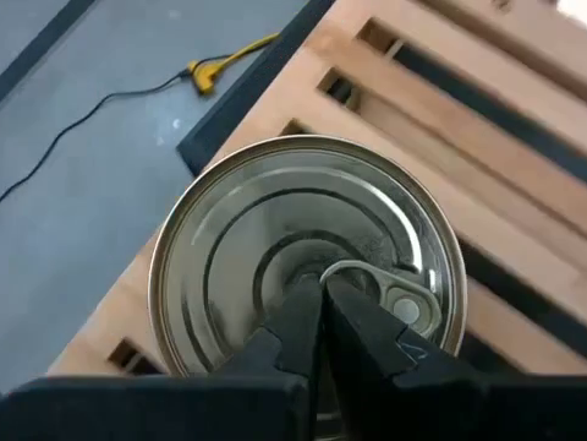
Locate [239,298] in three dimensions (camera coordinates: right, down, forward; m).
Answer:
(-0.015, 0.022, 0.111)

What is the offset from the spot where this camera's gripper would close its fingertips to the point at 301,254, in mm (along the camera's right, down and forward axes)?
(-6, -10, 6)

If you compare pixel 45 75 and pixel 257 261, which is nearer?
pixel 257 261

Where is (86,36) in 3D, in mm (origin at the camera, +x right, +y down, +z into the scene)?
(-681, -604, 1280)

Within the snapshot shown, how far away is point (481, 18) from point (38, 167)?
1.39 metres

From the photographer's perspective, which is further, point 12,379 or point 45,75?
point 45,75

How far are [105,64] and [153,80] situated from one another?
0.17 m

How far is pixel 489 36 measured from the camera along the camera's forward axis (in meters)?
0.16

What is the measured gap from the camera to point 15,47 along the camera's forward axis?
128.9 centimetres

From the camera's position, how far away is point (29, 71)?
1275 millimetres

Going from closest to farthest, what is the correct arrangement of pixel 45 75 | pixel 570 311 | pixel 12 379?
pixel 570 311 → pixel 12 379 → pixel 45 75

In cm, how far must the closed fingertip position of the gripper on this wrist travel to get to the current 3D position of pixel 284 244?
1.8

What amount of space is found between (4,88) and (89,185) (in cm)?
45.8

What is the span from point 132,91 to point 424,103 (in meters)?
1.28

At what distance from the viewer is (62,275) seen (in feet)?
3.85

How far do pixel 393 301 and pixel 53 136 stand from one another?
1.41m

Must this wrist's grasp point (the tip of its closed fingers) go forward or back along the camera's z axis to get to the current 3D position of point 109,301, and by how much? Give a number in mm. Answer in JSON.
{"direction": "forward", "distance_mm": 42}

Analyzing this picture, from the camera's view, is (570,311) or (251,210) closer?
(251,210)

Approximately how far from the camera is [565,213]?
0.14 meters

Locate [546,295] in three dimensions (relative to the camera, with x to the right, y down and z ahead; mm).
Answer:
(90, 27, 142)

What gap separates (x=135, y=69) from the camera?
49.35 inches

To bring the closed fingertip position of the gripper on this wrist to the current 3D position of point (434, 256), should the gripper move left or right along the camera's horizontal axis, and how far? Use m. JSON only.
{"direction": "right", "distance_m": 0.033}

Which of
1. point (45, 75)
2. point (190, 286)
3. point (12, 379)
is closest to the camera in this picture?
point (190, 286)

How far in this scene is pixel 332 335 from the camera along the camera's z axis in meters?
0.09

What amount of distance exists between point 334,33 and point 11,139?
1439 mm

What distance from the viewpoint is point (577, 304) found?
5.52 inches

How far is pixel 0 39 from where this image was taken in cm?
129.7
